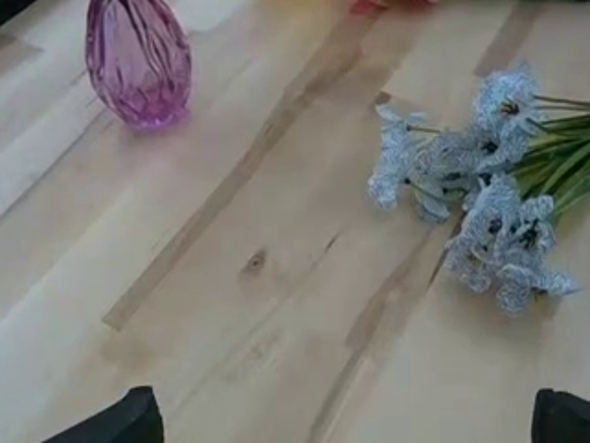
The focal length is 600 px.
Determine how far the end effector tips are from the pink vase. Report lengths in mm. About 283 mm straight-line.
